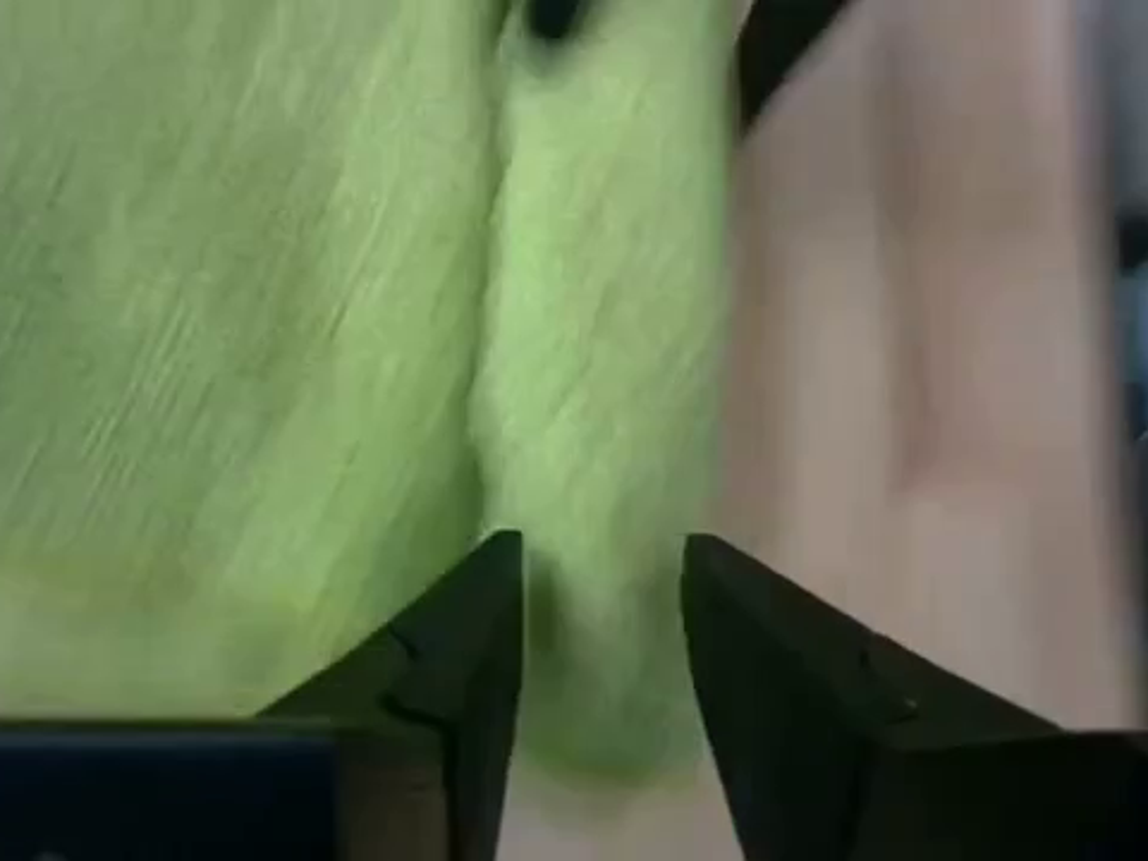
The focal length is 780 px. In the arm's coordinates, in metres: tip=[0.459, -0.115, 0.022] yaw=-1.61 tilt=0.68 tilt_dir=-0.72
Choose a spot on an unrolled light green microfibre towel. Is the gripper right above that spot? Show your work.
Unrolled light green microfibre towel: pixel (249, 276)
Where the gripper would land: (616, 571)
Offset right in the picture ≈ -0.049 m
Offset up in the picture ≈ 0.043 m
Picture right, in the arm's axes = (cos(yaw), sin(yaw)) = (cos(-1.61), sin(-1.61)) = (-0.039, -0.999)
Picture up, in the arm's axes = (-sin(yaw), cos(yaw)) = (0.999, -0.039)
Move = offset right * picture right + offset up * picture up = -0.049 * (-0.039, -0.999) + 0.043 * (0.999, -0.039) = (0.045, 0.047) m
Goal = tip + move = (0.459, -0.115) + (0.045, 0.047) = (0.504, -0.068) m
Distance to move = sqrt(0.045^2 + 0.047^2) = 0.065 m
Lined up (within 0.02 m)? 0.065 >= 0.02, so no
